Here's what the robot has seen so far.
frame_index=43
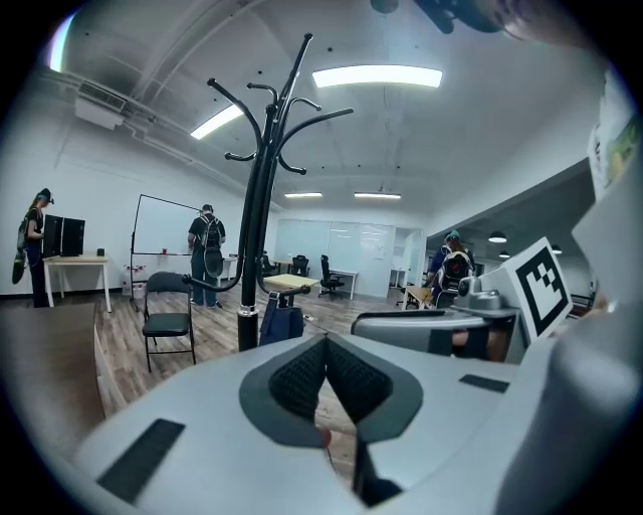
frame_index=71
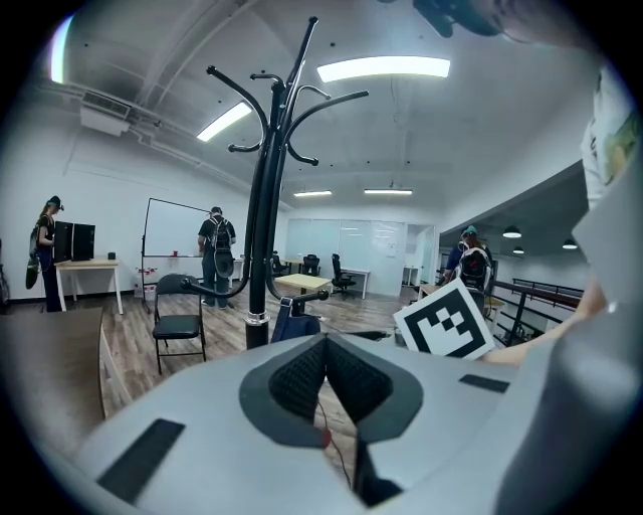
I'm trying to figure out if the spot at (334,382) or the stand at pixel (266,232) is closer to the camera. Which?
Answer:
The nearer one is the spot at (334,382).
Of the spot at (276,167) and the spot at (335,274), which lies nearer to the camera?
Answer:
The spot at (276,167) is the nearer one.
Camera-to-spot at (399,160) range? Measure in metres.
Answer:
It's about 3.1 m away.
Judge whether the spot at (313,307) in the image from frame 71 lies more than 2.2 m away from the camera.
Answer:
yes
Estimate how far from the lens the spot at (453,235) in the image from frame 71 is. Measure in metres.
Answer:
3.2 m.
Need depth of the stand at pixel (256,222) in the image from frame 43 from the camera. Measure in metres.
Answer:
Roughly 0.3 m from the viewpoint.
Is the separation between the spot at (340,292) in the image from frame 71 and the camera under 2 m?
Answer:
no
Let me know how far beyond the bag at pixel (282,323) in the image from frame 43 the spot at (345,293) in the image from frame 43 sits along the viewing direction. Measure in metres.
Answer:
The spot at (345,293) in the image from frame 43 sits 4.0 m further back.
